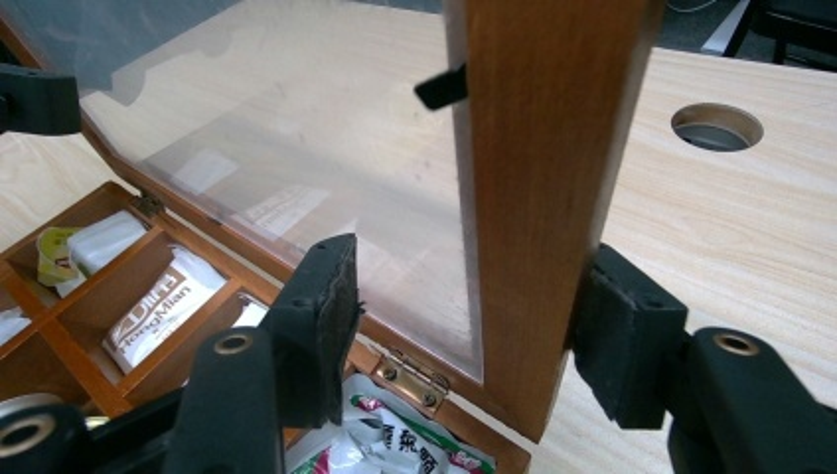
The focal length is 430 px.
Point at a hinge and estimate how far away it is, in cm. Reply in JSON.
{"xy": [407, 380], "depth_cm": 13.9}
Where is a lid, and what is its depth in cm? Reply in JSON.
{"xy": [251, 103], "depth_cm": 9.2}
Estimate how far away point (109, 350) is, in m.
0.190
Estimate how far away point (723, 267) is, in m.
0.206
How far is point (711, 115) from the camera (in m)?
0.279
